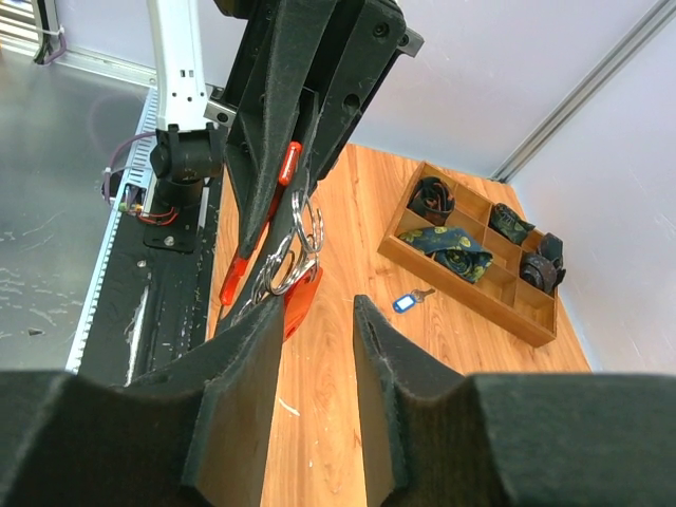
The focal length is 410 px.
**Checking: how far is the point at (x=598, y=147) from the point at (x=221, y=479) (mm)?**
994

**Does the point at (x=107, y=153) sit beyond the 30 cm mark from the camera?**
yes

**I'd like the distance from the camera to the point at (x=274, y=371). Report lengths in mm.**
125

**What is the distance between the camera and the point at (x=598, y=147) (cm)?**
84.5

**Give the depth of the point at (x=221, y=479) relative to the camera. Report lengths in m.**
0.070

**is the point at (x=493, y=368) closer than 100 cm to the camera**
yes

